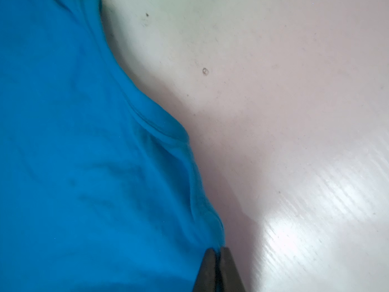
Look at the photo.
- the blue shirt @ (59, 157) lateral side relative to the gripper: Left
- forward gripper travel left to the blue shirt @ (59, 157): 8 cm
- wrist cam up-down from the gripper's centerline to the blue shirt @ (59, 157): Up by 1 cm
